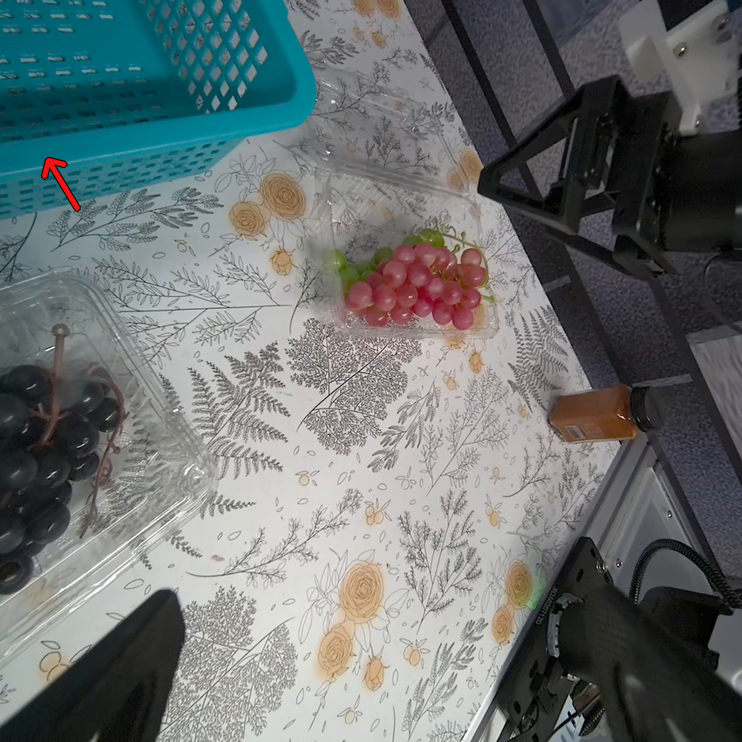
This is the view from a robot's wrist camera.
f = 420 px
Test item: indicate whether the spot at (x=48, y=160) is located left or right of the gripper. Left.
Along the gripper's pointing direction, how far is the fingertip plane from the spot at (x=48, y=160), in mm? 127 mm.
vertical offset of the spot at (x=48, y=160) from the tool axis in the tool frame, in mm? Up by 82 mm.
